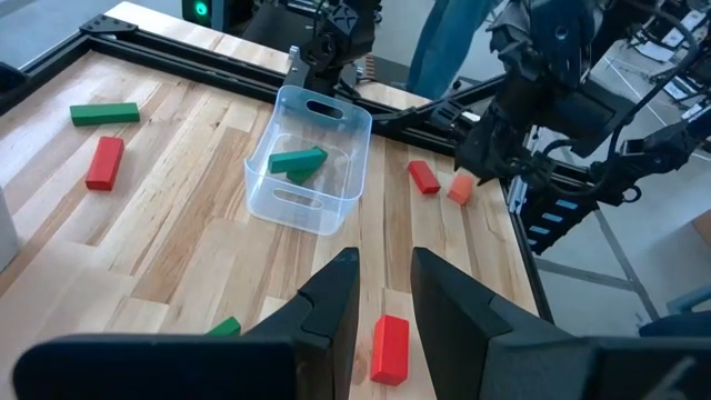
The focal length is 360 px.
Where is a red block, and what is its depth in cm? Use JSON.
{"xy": [391, 340], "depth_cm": 36.5}
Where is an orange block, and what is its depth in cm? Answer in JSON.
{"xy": [460, 189], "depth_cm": 59.3}
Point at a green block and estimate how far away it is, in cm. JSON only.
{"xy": [92, 115], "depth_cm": 46.1}
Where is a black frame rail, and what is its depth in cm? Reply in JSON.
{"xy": [109, 37], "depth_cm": 57.0}
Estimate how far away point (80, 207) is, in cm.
38.7
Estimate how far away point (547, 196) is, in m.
0.707
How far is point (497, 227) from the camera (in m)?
0.577
